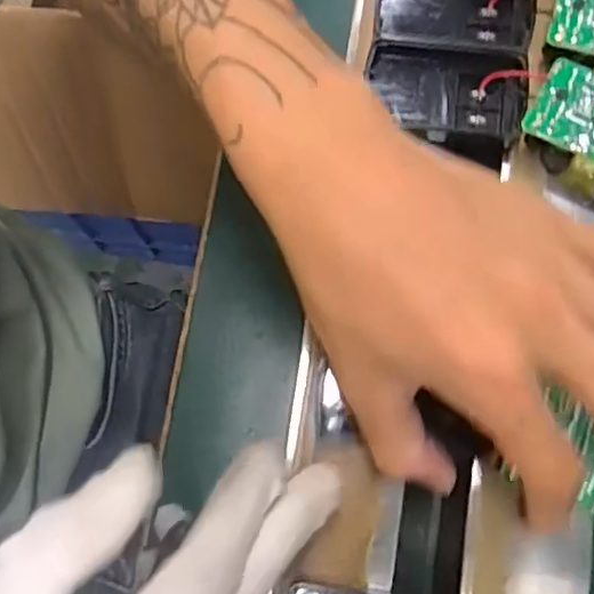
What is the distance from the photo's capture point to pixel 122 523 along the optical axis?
0.19m

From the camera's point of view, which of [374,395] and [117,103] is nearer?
[374,395]

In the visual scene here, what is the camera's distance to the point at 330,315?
208 mm

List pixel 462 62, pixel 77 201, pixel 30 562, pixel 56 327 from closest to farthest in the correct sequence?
pixel 30 562, pixel 462 62, pixel 56 327, pixel 77 201

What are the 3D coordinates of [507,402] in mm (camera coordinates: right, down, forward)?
(61, 31, 183)

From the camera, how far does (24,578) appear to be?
0.18 m

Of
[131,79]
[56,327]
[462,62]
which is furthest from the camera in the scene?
[131,79]

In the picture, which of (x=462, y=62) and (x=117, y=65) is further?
(x=117, y=65)

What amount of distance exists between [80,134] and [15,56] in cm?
7.6

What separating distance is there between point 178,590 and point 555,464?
0.384 ft

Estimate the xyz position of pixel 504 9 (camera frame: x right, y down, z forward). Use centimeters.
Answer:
(9.6, -13.2, 30.3)

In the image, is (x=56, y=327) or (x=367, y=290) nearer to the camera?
(x=367, y=290)

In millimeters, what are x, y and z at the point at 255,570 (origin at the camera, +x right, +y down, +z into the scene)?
(-13, 89, 203)

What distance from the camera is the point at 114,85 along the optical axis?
46.7 cm

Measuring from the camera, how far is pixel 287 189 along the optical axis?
20.1 cm

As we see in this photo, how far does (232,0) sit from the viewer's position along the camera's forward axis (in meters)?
0.22

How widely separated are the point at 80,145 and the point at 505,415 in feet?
1.42

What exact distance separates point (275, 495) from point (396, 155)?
0.12m

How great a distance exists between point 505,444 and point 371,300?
0.197 feet

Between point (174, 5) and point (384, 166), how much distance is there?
95 mm

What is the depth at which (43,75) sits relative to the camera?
45.7cm

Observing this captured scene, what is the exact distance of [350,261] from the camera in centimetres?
19.2

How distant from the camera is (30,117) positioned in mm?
490
